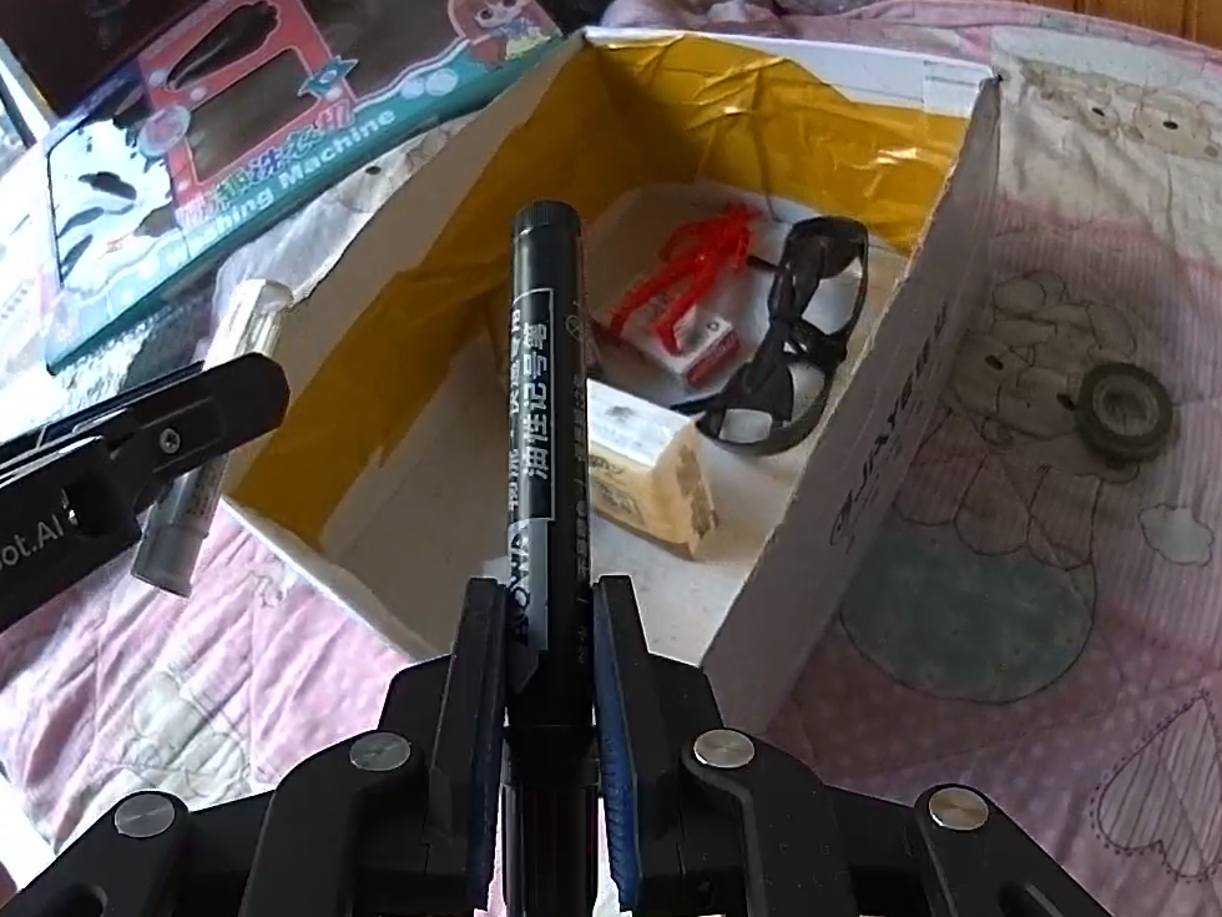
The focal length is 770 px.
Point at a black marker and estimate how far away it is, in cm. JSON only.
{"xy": [544, 376], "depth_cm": 13.4}
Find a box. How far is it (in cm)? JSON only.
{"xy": [874, 426], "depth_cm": 21.6}
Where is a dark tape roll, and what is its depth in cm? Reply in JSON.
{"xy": [1126, 413], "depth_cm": 26.6}
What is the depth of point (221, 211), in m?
0.532
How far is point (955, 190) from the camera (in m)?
0.226
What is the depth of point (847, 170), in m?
0.351
